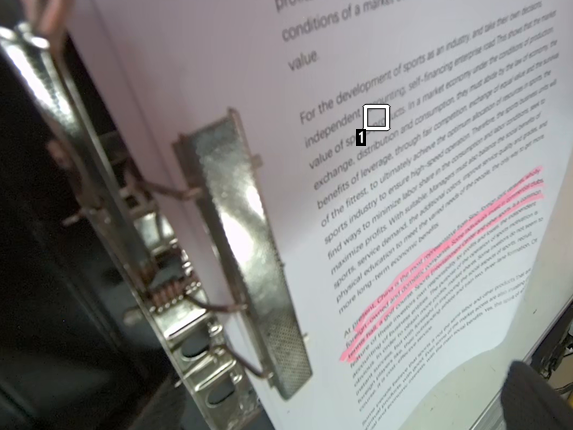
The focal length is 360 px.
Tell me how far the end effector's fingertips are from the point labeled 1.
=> 7.4 centimetres.
